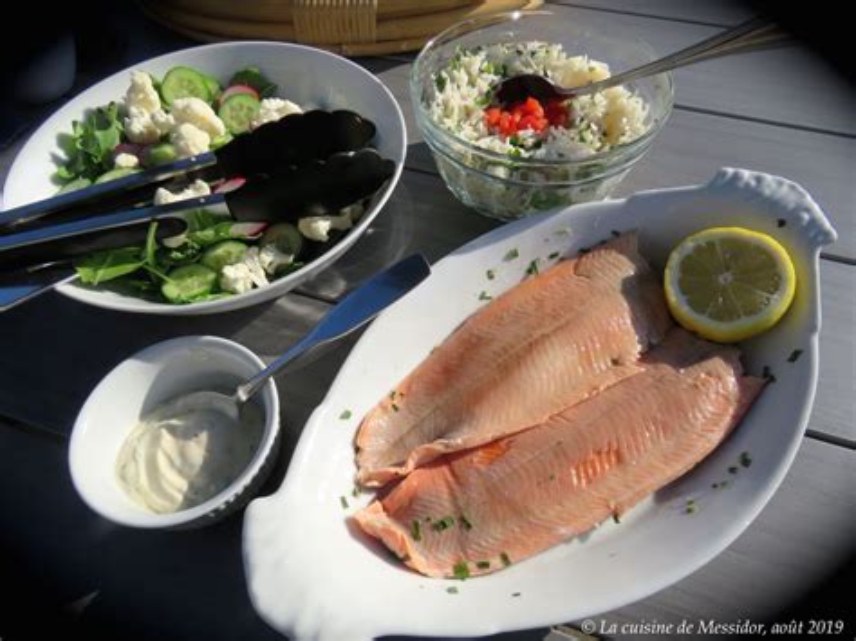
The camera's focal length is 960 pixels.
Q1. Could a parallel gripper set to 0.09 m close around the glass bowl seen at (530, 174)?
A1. no

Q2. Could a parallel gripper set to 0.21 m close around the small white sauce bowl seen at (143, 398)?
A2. yes

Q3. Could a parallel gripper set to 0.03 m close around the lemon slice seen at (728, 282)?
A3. no

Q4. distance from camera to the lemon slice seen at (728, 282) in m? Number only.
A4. 0.479

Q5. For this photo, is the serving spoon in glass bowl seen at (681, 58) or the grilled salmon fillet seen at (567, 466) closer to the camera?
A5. grilled salmon fillet

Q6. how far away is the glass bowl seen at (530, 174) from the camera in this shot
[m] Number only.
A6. 0.520

